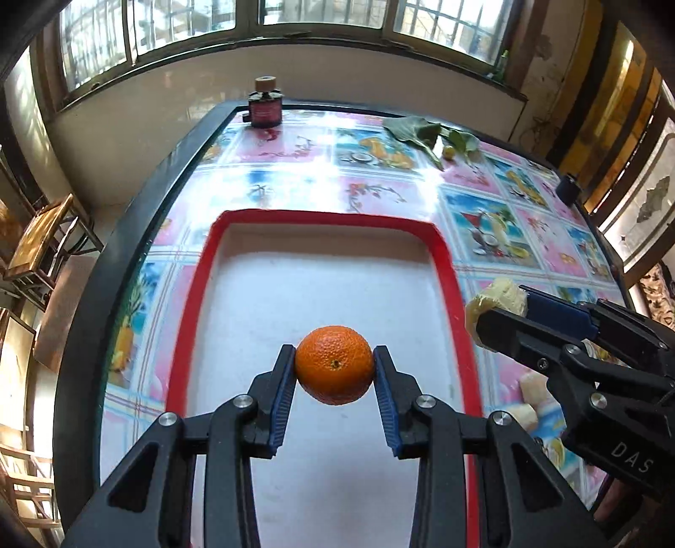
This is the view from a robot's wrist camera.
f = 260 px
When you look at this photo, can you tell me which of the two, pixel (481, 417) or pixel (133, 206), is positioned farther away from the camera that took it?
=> pixel (133, 206)
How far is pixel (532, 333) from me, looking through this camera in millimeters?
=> 80 millimeters
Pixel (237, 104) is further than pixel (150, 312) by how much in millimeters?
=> 232 millimeters
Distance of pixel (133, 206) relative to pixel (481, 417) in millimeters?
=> 378 millimeters
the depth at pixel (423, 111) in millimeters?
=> 967 millimeters
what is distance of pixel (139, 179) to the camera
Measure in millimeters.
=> 1131 millimeters
